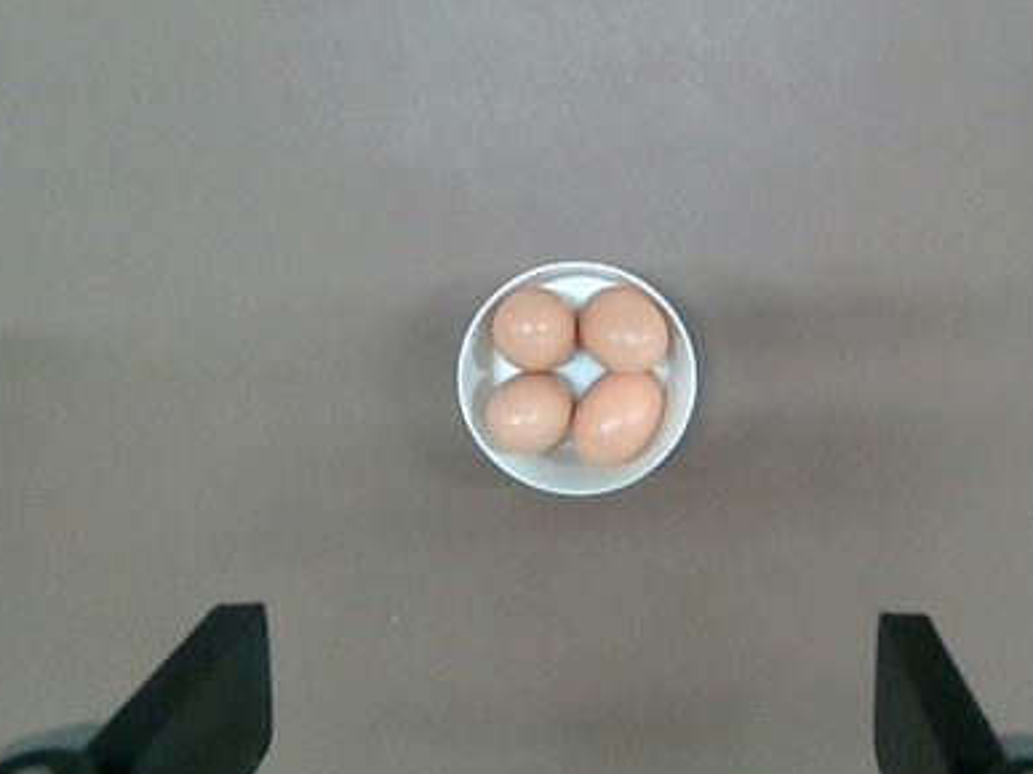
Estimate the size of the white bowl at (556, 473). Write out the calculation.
Actual size ≈ 12.1 cm
Edge pixels: (460, 378), (695, 378)
Size in pixels = 695 - 460 = 235 px
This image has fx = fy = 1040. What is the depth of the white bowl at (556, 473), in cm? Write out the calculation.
Depth = focal length · actual size / size in pixels = 1040 · 12.1 / 235 = 53.5 cm
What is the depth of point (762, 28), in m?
0.547
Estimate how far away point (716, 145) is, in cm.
55.3
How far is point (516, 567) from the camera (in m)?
0.576
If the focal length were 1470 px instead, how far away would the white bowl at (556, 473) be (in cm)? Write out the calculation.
Depth = focal length · actual size / size in pixels = 1470 · 12.1 / 235 = 75.7 cm
